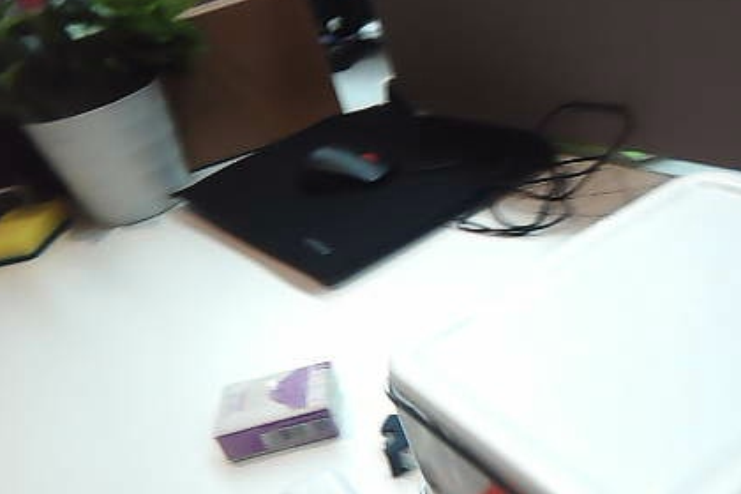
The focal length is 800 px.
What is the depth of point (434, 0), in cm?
83.8
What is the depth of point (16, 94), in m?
0.849
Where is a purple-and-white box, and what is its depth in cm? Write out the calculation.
Position in the image: (277, 411)
Opposite edges: (216, 427), (332, 398)
Size in the image = sqrt((332 - 216)**2 + (427 - 398)**2) = 120 px
Real size ~ 7.5 cm
Distance = focal length * real size / size in the image = 800 * 7.5 / 120 = 50.0 cm
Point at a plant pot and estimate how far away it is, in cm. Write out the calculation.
Position in the image: (117, 152)
Opposite edges: (62, 179), (176, 140)
Size in the image = sqrt((176 - 62)**2 + (179 - 140)**2) = 120 px
Real size ~ 13.3 cm
Distance = focal length * real size / size in the image = 800 * 13.3 / 120 = 88.7 cm
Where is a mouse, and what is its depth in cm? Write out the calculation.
Position in the image: (332, 168)
Opposite edges: (304, 167), (390, 167)
Size in the image = 390 - 304 = 86 px
Real size ~ 9.2 cm
Distance = focal length * real size / size in the image = 800 * 9.2 / 86 = 85.6 cm
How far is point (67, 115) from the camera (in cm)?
88.0
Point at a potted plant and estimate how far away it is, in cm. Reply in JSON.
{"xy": [66, 59], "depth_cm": 84.0}
